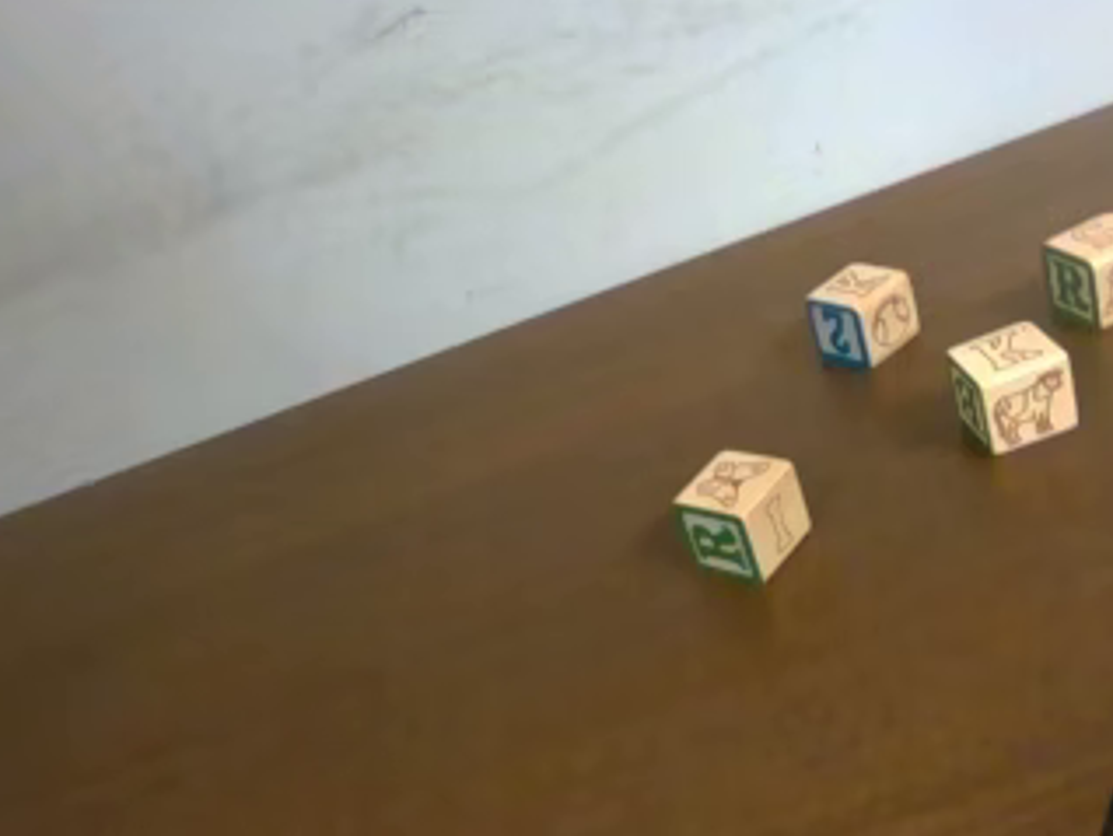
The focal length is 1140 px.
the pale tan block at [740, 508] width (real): 46 mm
